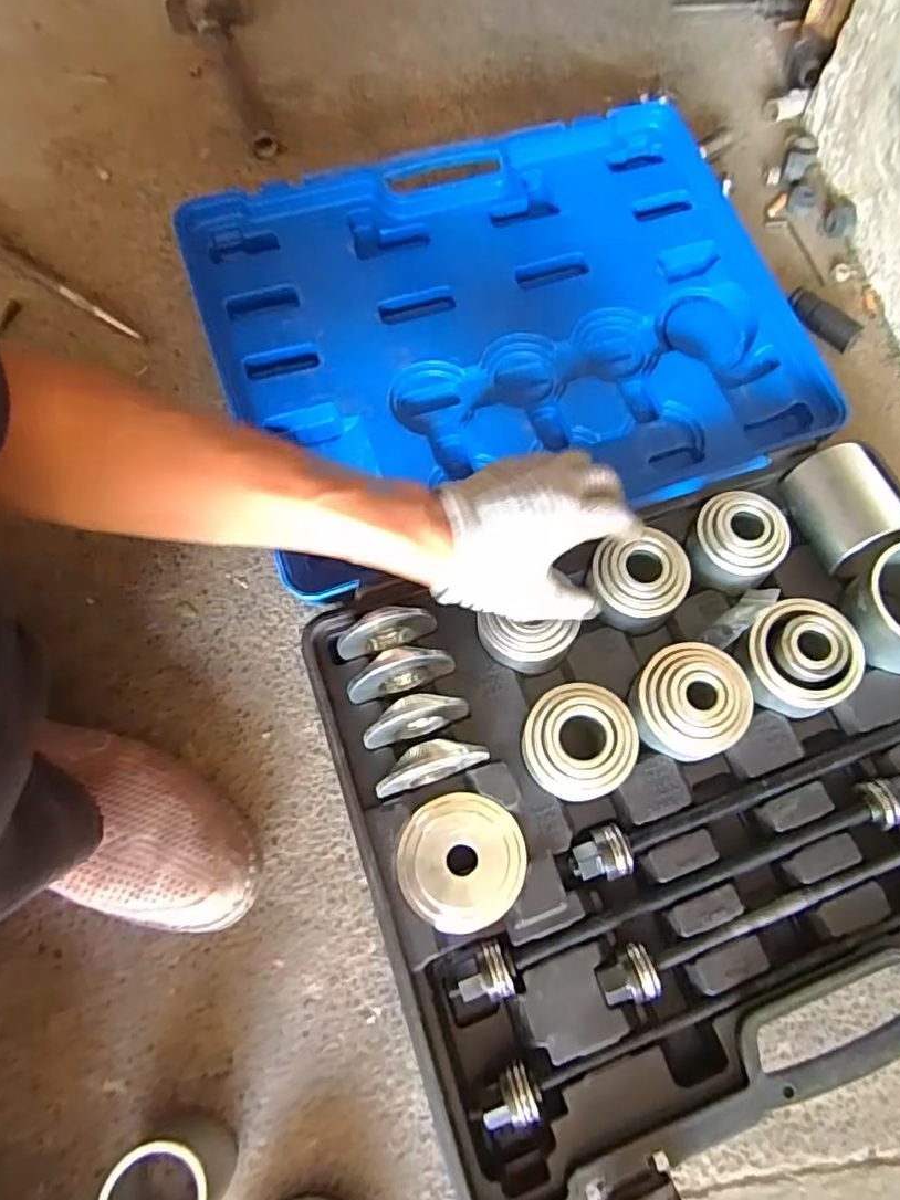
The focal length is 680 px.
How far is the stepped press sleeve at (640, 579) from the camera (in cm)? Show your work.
Opposite edges: (644, 526), (643, 632)
Real size ≈ 8.0 cm
Apparent size = √((644 − 643)² + (632 − 526)²) = 106 px
Depth = focal length × real size / apparent size = 680 × 8.0 / 106 = 51.3 cm
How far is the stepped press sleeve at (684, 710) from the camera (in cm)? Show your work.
Opposite edges: (629, 702), (754, 702)
Real size ≈ 9.0 cm
Apparent size = 754 − 629 = 125 px
Depth = focal length × real size / apparent size = 680 × 9.0 / 125 = 49.0 cm
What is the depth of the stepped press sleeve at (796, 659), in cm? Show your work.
Opposite edges: (742, 659), (864, 659)
Real size ≈ 9.0 cm
Apparent size = 864 − 742 = 122 px
Depth = focal length × real size / apparent size = 680 × 9.0 / 122 = 50.2 cm
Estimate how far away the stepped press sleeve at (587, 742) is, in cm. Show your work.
Opposite edges: (580, 682), (580, 803)
Real size ≈ 8.4 cm
Apparent size = 803 − 682 = 121 px
Depth = focal length × real size / apparent size = 680 × 8.4 / 121 = 47.2 cm
